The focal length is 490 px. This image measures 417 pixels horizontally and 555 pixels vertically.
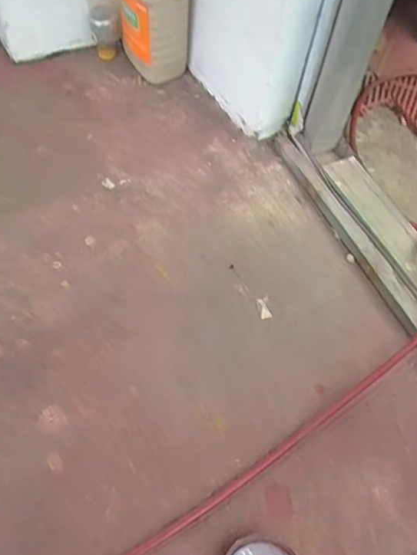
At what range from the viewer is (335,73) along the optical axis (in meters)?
0.89

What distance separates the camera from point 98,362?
28.97 inches

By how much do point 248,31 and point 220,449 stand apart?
0.76 metres

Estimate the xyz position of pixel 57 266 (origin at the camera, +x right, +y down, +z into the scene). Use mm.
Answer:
(-263, -19, 833)

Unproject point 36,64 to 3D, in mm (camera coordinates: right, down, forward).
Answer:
(-386, -475, 1106)

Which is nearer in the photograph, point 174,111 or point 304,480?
point 304,480

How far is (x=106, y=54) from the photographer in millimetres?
1146

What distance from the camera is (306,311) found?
32.63 inches

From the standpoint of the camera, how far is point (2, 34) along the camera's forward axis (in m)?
1.04

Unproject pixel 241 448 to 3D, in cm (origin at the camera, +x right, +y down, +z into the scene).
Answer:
(4.7, 24.6, 68.6)

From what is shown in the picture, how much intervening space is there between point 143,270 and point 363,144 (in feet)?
1.82

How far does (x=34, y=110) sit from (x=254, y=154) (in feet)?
1.59

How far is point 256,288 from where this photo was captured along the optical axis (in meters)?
0.84

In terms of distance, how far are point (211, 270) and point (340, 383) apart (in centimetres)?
27.9

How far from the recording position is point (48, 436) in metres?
0.67

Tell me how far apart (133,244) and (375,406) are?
1.573 feet

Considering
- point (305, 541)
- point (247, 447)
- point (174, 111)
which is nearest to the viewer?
point (305, 541)

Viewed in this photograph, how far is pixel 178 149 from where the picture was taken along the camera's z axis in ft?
3.40

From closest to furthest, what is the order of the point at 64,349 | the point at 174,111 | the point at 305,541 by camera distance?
1. the point at 305,541
2. the point at 64,349
3. the point at 174,111

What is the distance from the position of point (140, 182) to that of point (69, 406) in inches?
18.22

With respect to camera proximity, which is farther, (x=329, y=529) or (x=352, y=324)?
(x=352, y=324)

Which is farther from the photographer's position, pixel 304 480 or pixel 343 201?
pixel 343 201

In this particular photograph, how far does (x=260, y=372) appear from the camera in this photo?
759 mm
